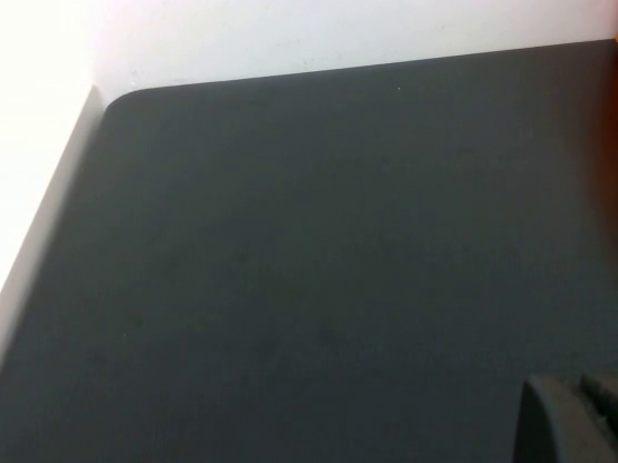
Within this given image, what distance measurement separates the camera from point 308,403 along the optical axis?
318mm

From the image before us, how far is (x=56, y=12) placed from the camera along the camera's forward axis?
1.834 feet

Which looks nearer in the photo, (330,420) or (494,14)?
(330,420)

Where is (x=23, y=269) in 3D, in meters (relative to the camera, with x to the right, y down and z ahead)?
(-0.181, 0.024, 0.431)

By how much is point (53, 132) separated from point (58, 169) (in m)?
0.052

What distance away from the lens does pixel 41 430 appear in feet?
1.077

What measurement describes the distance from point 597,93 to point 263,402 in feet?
1.118

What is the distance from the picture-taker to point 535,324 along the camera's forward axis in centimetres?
33.7

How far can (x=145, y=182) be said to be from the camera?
0.478 m

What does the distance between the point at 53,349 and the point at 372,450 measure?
185mm

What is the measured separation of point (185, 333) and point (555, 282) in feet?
0.652

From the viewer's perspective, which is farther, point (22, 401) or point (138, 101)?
point (138, 101)

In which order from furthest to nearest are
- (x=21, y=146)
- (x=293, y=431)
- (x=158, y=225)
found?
(x=21, y=146) → (x=158, y=225) → (x=293, y=431)

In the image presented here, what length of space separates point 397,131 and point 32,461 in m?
0.315

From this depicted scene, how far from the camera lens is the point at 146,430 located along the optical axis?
31.9cm

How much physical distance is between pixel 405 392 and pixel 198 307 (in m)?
0.128

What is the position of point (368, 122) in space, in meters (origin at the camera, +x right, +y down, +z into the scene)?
(0.044, -0.080, 0.501)

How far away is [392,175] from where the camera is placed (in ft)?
1.464

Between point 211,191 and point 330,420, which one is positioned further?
point 211,191

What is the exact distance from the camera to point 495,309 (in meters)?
0.347

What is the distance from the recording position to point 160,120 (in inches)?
21.36

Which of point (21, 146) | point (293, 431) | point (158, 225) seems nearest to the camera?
point (293, 431)

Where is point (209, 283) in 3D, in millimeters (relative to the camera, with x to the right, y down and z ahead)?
(-58, 30, 390)
